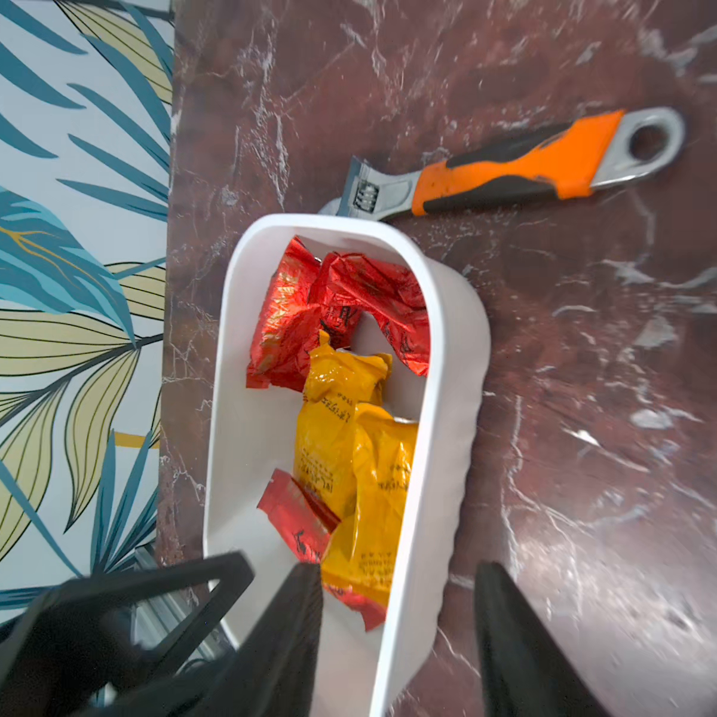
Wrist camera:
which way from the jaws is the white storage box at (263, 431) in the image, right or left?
Left
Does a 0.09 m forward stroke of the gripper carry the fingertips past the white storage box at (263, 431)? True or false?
False
